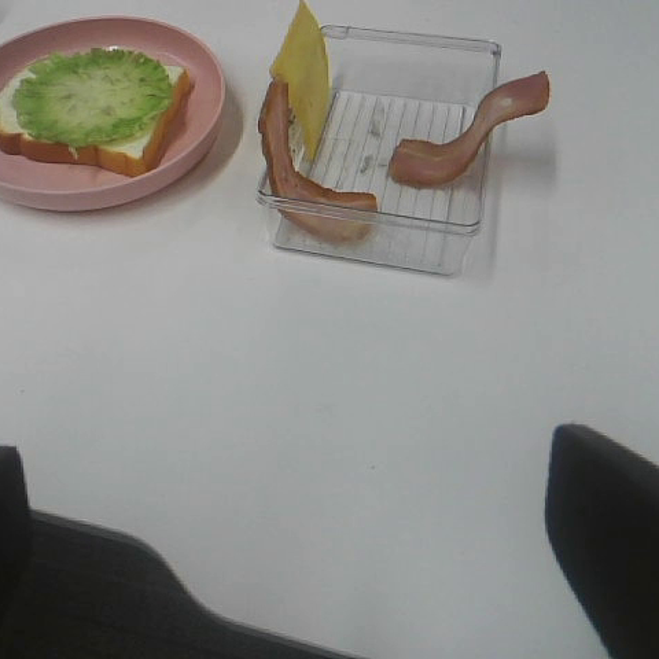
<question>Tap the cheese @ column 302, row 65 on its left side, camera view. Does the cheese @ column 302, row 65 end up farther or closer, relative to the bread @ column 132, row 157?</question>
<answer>farther</answer>
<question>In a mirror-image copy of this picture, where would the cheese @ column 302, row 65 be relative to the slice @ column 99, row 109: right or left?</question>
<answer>left</answer>
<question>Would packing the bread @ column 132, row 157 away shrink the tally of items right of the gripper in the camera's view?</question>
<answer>no</answer>
